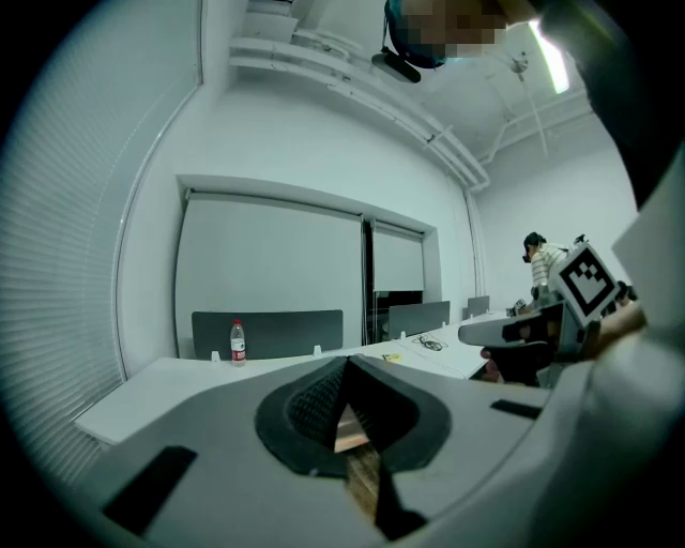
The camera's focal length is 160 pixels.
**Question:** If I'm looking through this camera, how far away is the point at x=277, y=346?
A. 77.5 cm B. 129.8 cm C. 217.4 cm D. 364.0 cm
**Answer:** A. 77.5 cm

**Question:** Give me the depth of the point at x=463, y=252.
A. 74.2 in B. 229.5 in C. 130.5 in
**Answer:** A. 74.2 in

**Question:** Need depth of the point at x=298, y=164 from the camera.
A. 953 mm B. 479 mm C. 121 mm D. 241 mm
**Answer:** A. 953 mm

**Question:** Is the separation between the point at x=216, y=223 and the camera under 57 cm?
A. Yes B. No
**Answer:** B. No

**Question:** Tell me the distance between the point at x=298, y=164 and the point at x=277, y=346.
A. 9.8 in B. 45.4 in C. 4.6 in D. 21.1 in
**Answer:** B. 45.4 in

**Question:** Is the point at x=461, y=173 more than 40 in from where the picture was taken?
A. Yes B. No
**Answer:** A. Yes

